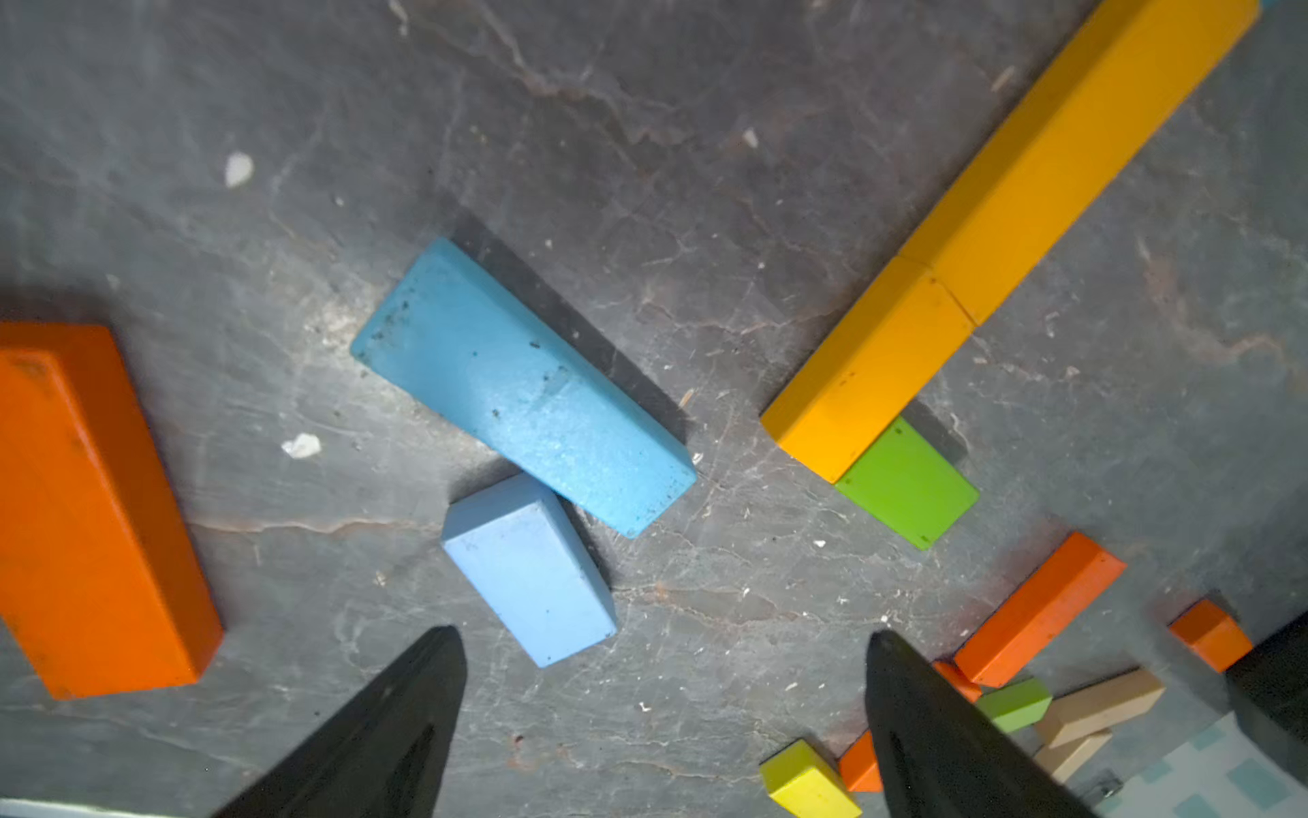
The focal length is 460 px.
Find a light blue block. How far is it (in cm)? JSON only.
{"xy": [452, 339], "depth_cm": 9.9}
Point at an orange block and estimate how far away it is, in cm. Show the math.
Pixel: (1078, 572)
Edge pixels: (972, 680), (1102, 548)
Apparent span = √((1102 − 972)² + (680 − 548)²) = 185 px
Real span ≈ 8.8 cm
Distance from the camera = focal length × real span / apparent span = 460 × 8.8 / 185 = 21.9 cm
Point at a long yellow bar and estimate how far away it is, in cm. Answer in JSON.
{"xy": [1146, 49], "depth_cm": 10.8}
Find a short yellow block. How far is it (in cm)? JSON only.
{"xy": [801, 782], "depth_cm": 23.9}
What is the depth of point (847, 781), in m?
0.26
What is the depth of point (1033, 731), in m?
0.34
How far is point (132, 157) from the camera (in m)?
0.08
